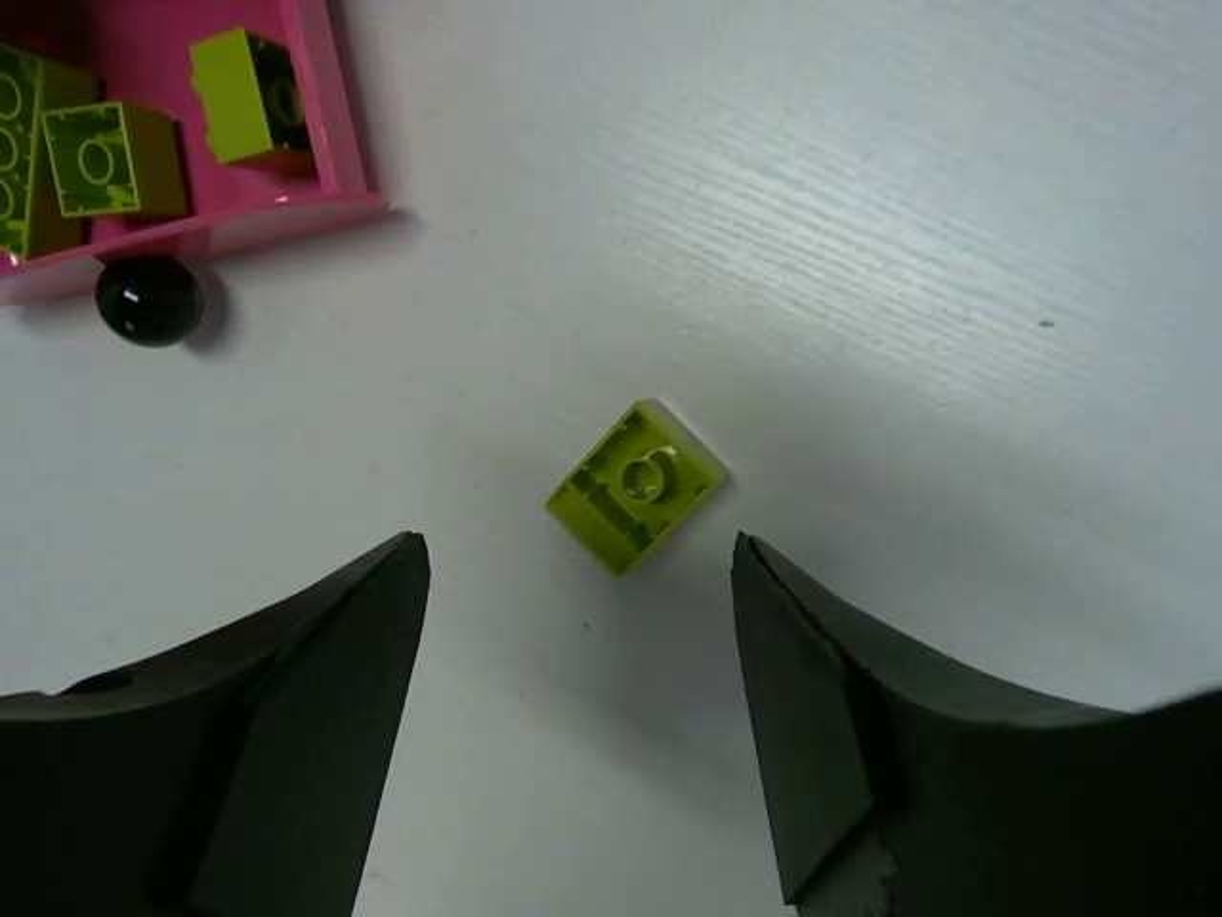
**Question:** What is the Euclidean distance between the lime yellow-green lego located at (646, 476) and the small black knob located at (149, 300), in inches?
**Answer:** Close to 6.6 in.

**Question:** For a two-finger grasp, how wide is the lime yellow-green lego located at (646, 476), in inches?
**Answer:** Around 1.7 in, I'd say.

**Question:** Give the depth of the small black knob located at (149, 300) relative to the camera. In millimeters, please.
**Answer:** Estimated at 235 mm.

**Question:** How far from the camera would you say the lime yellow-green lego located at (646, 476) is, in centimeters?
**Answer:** 21.1 cm from the camera.

